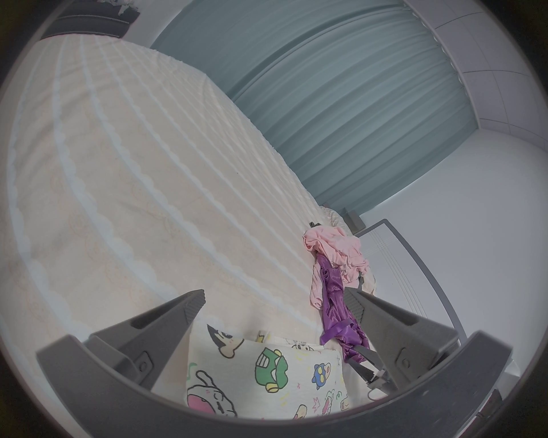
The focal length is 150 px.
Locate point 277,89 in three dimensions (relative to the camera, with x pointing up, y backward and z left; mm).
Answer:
(1117, -1025, -41)

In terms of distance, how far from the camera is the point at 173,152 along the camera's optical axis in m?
0.209

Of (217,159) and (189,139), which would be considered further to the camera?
(217,159)

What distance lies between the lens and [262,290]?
0.694ft

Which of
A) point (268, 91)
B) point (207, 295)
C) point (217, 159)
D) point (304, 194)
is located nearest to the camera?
point (207, 295)

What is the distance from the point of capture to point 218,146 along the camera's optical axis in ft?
1.149

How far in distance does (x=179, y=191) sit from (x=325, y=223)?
0.862m

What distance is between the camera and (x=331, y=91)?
0.968 meters

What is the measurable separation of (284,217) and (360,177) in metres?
1.291

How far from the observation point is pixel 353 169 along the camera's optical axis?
1.266 metres

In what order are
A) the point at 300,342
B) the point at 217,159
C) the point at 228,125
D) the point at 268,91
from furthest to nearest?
the point at 268,91, the point at 228,125, the point at 217,159, the point at 300,342

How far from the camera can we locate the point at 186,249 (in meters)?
0.153

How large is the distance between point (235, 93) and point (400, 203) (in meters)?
1.888

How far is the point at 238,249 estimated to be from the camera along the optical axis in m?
0.221

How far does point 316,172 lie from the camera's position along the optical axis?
4.380ft

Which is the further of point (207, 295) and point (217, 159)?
point (217, 159)

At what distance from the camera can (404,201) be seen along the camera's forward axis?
1.164 meters

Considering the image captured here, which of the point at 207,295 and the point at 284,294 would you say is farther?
the point at 284,294

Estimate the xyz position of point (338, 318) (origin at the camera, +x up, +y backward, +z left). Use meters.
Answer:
(-0.244, -0.302, -0.161)

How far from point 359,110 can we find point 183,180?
1495 millimetres

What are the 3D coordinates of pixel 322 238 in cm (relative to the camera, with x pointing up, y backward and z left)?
(-6.7, -49.5, -17.0)

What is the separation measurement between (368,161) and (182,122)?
59.12 inches

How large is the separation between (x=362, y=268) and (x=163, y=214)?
0.643 metres
